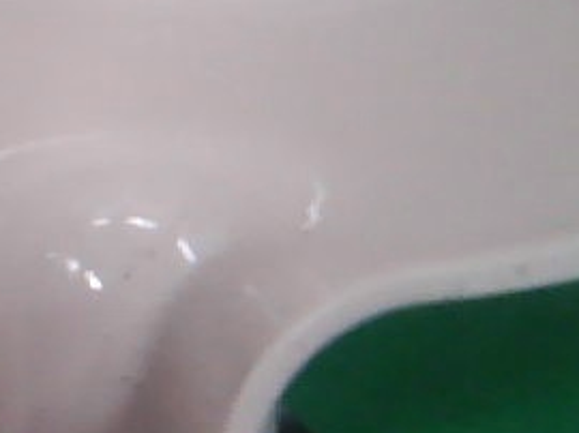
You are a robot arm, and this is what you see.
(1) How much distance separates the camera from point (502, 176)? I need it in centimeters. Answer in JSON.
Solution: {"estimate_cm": 11.9}
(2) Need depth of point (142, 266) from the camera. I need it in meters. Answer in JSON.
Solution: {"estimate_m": 0.121}
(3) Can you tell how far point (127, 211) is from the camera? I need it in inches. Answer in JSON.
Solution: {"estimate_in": 5.1}
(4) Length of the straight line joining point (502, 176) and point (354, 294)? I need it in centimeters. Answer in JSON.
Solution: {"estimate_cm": 2.0}
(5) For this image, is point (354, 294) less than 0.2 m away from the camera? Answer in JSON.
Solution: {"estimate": true}
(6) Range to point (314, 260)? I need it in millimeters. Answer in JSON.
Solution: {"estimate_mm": 123}
